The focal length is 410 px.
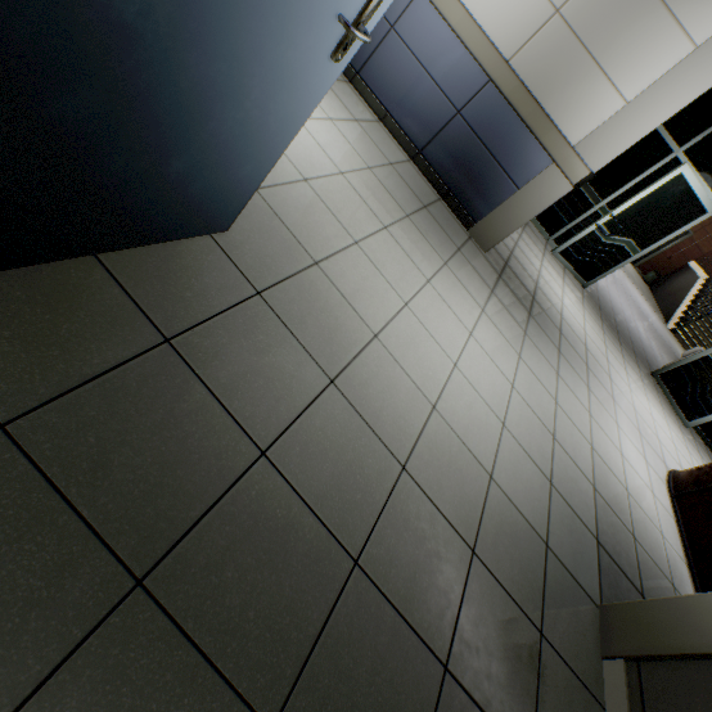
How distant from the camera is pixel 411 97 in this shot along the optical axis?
391 centimetres

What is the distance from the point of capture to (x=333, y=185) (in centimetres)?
273

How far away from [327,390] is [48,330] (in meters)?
0.99

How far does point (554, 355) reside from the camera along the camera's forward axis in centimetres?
414

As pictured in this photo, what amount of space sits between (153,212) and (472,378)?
2092mm

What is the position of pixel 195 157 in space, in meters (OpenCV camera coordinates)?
(-0.48, -0.60, 1.20)

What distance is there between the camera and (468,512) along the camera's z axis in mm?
2021

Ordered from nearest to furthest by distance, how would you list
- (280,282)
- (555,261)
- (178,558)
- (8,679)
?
(8,679) → (178,558) → (280,282) → (555,261)

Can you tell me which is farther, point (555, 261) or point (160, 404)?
point (555, 261)

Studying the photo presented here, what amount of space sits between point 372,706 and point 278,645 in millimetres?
368

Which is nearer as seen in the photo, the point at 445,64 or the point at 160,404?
the point at 160,404

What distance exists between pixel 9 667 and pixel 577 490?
10.2ft

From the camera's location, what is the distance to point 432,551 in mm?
1737

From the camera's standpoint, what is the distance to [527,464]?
8.70 feet

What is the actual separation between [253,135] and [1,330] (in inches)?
35.8

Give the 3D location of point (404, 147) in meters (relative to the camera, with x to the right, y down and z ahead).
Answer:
(0.49, -2.15, 4.13)

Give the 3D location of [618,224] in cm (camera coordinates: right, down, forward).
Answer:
(391, -198, 610)

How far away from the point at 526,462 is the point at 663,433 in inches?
169

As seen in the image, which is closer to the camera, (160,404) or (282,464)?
(160,404)

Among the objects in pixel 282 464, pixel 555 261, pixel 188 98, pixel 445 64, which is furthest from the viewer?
pixel 555 261

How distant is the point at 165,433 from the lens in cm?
123

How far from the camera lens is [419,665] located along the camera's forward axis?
1.45 m

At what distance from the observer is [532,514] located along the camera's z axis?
94.6 inches
